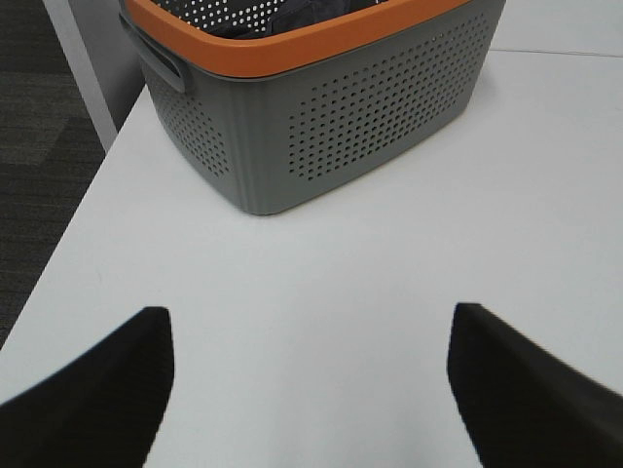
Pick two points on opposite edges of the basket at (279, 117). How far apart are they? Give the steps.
Physical span: about 34.9 cm
Edges: (156, 107), (464, 107)
Apparent span = 464 - 156 = 308 px
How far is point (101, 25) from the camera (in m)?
0.552
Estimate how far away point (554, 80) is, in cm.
64.2
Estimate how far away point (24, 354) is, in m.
0.380
